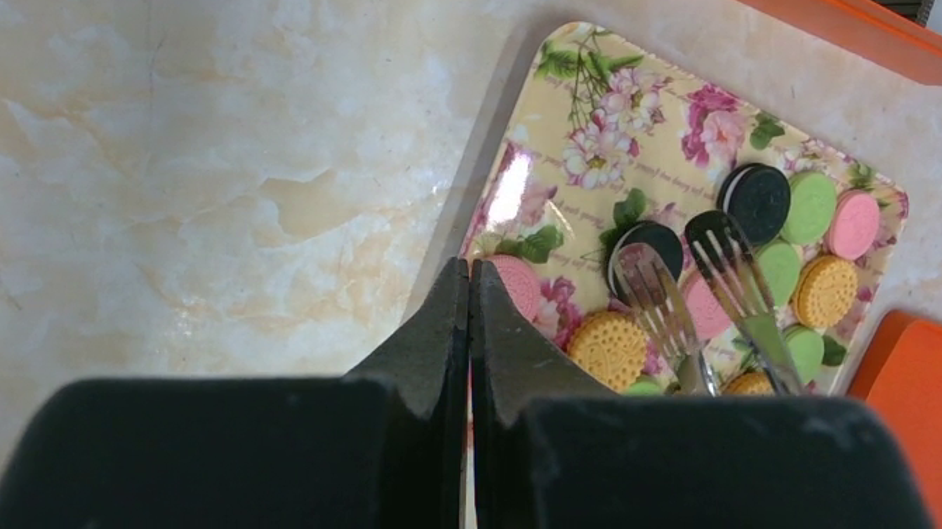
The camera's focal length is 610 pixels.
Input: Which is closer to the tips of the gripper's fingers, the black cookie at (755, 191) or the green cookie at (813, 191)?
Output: black cookie
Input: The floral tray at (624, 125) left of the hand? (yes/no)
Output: No
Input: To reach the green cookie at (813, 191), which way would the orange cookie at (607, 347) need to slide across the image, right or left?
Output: right
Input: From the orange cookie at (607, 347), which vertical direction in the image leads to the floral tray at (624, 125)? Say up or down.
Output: up
